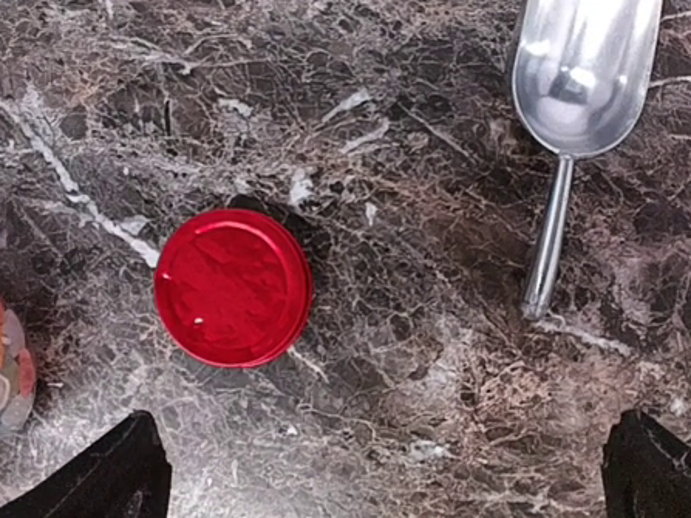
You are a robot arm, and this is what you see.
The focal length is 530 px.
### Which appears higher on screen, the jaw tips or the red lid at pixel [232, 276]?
The red lid at pixel [232, 276]

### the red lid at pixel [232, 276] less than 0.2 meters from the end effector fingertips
Yes

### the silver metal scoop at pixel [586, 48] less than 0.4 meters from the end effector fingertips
Yes

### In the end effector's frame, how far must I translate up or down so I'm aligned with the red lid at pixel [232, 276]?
Down: 0.031 meters

